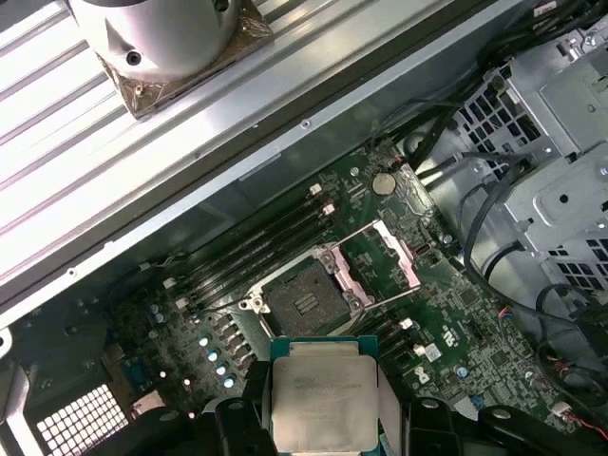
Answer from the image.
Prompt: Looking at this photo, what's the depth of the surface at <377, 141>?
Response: 34 cm

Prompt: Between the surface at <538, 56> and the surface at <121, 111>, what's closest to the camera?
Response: the surface at <538, 56>

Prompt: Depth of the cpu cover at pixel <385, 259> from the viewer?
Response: 33 cm

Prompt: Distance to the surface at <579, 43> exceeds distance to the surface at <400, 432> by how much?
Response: 14 cm

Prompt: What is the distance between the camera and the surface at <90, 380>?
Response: 28 cm

